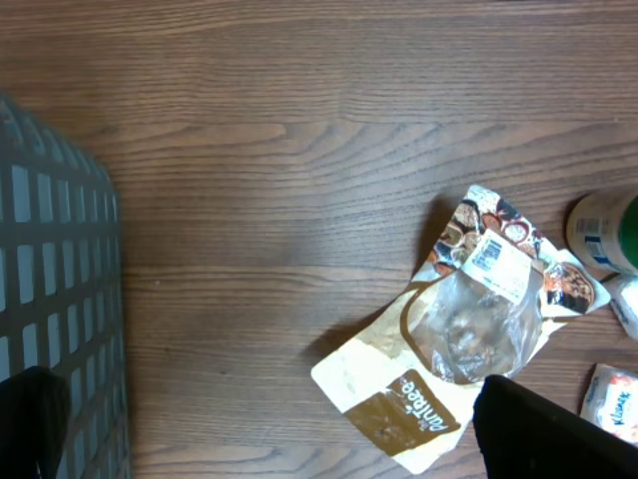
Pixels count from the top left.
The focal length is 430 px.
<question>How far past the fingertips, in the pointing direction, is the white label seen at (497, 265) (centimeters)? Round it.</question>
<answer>21 centimeters more.</answer>
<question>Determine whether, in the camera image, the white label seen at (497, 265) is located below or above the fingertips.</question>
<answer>The white label seen at (497, 265) appears above the fingertips in the camera image.</answer>
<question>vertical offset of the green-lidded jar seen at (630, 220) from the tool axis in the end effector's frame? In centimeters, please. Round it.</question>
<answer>Shift 4 centimeters down.</answer>
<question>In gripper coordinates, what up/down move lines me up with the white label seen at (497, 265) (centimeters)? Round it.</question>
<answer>It's 9 centimeters down in the gripper's frame.</answer>
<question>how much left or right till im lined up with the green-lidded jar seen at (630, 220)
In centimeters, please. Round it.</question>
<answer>About 25 centimeters to the right, I think.</answer>
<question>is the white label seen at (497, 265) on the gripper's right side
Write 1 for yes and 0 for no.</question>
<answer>1</answer>
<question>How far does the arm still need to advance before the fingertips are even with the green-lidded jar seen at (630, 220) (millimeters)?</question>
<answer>Roughly 199 millimeters.</answer>
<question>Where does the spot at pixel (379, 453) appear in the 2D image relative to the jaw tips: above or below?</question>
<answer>In the 2D image, the spot at pixel (379, 453) is below the jaw tips.</answer>
